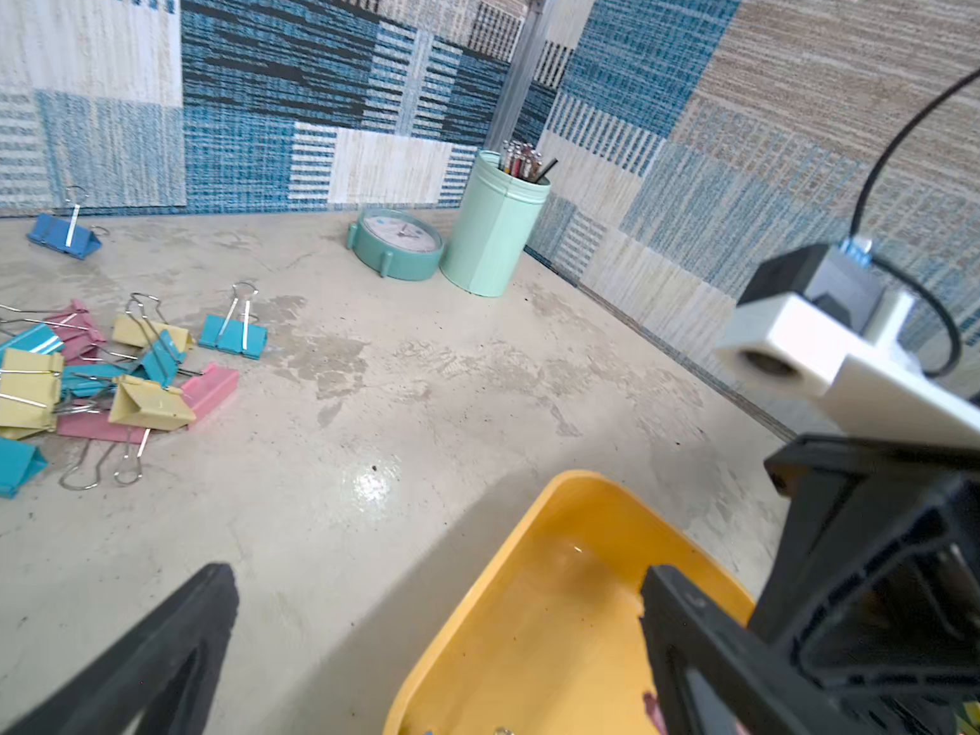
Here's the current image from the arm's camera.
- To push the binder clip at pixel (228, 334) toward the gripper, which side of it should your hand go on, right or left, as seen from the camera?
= left
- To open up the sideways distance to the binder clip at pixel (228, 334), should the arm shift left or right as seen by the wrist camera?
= right
